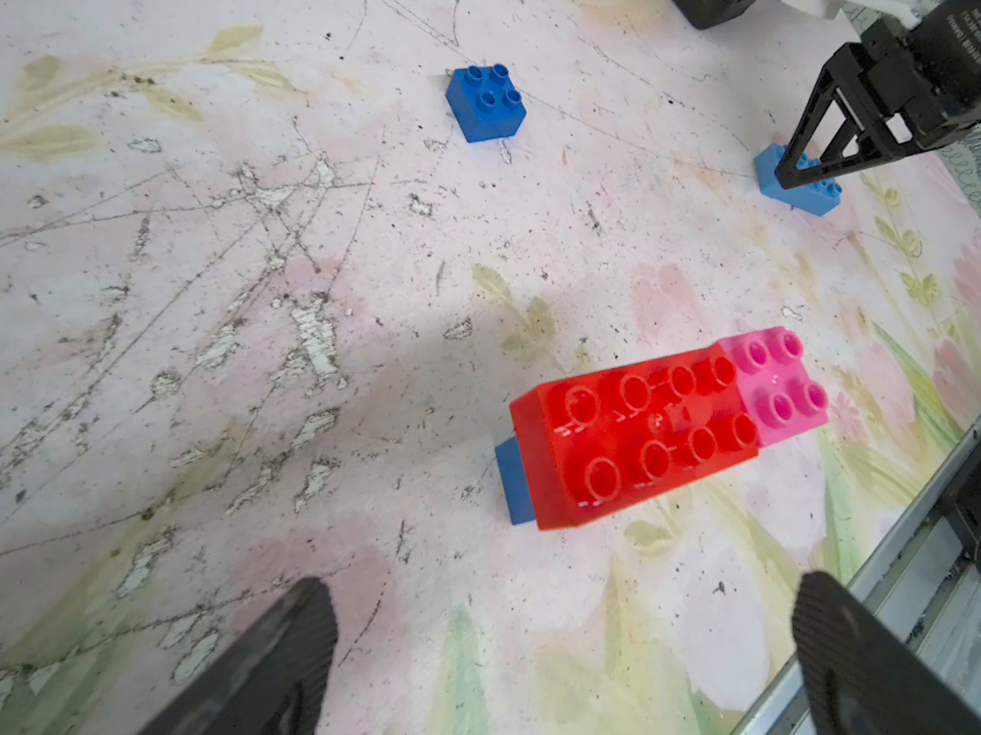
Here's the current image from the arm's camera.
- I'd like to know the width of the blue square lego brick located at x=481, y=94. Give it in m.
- roughly 0.036 metres
